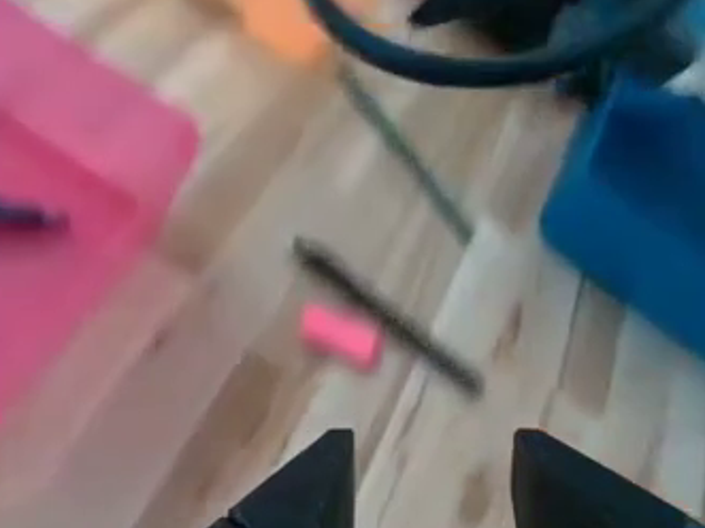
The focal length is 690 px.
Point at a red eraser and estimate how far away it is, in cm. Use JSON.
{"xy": [341, 335], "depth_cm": 39.8}
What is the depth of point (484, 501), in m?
0.396
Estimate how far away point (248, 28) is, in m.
0.486
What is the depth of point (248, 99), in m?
0.457
